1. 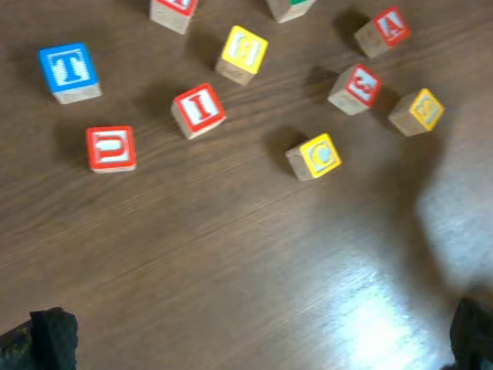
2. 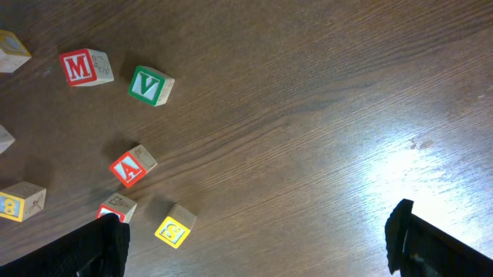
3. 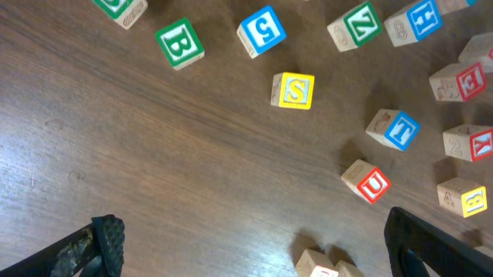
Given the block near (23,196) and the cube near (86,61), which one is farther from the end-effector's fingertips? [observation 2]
block

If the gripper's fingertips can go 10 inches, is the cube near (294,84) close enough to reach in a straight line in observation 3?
Yes

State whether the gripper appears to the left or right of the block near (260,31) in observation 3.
left

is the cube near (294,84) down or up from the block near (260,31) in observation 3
down

